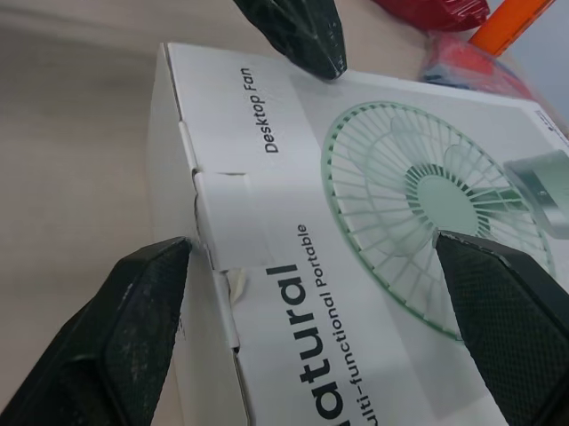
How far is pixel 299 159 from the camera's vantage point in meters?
0.123

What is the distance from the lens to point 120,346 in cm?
6.1

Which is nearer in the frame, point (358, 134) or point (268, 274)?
point (268, 274)

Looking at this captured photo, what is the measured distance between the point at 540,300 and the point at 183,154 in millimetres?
96

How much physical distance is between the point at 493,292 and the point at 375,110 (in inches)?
3.96

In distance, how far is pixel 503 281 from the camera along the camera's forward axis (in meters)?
0.070

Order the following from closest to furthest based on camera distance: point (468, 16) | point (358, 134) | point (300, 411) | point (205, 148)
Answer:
point (300, 411)
point (205, 148)
point (358, 134)
point (468, 16)

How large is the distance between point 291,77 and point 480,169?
0.325 ft

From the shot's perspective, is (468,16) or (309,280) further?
(468,16)

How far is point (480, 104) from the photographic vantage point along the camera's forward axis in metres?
0.196

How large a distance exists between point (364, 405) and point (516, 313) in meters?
0.044

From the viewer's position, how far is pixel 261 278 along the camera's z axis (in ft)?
0.310

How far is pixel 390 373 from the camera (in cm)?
9.5

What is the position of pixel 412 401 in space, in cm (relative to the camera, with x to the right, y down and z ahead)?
(3.4, 5.1, 9.3)

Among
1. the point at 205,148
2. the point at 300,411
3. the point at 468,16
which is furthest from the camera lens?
the point at 468,16

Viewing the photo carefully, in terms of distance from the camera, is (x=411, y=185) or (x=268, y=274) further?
(x=411, y=185)

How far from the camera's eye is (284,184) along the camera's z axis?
0.379 feet

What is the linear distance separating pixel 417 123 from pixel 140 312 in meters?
0.144

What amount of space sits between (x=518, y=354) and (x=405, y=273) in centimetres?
4.8

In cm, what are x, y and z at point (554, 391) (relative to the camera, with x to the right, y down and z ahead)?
(4.5, 3.0, 5.8)

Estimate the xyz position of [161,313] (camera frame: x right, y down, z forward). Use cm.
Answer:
(-2.8, 2.3, 7.8)

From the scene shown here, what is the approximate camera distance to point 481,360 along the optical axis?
0.079m

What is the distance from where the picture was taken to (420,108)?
0.171 meters
